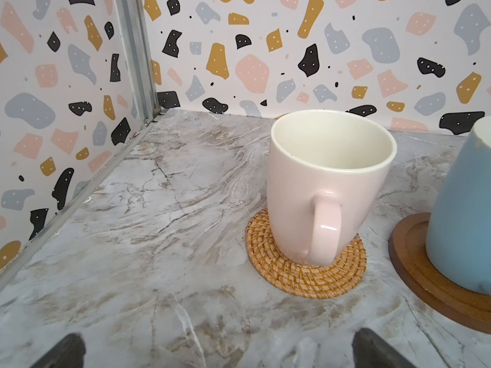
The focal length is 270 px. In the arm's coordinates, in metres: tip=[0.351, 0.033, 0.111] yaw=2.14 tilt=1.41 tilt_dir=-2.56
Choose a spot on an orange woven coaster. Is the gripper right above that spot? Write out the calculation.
Orange woven coaster: pixel (320, 283)
Where the gripper would land: below the image
Gap right in the image ≈ 0.084 m
Gap up in the image ≈ 0.095 m
Image right, in the arm's axes = (cos(yaw), sin(yaw)) = (cos(2.14), sin(2.14)) = (-0.539, 0.842)
Image up, in the arm's axes = (-sin(yaw), cos(yaw)) = (-0.842, -0.539)
Move = gap right * image right + gap up * image up = 0.084 * (-0.539, 0.842) + 0.095 * (-0.842, -0.539) = (-0.125, 0.020) m
Target = tip + move = (0.351, 0.033) + (-0.125, 0.020) = (0.226, 0.053) m
Length of the move = sqrt((-0.125)^2 + 0.020^2) = 0.127 m
Lined up (within 0.02 m)? 0.127 >= 0.02, so no
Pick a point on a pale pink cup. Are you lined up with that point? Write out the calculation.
Pale pink cup: pixel (333, 151)
Where the gripper would land: below the image
Gap right in the image ≈ 0.099 m
Gap up in the image ≈ 0.155 m
Image right, in the arm's axes = (cos(yaw), sin(yaw)) = (cos(2.14), sin(2.14)) = (-0.539, 0.842)
Image up, in the arm's axes = (-sin(yaw), cos(yaw)) = (-0.842, -0.539)
Move = gap right * image right + gap up * image up = 0.099 * (-0.539, 0.842) + 0.155 * (-0.842, -0.539) = (-0.184, 0.000) m
Target = tip + move = (0.351, 0.033) + (-0.184, 0.000) = (0.167, 0.033) m
Length of the move = sqrt((-0.184)^2 + 0.000^2) = 0.184 m
Lined up (within 0.02 m)? 0.184 >= 0.02, so no
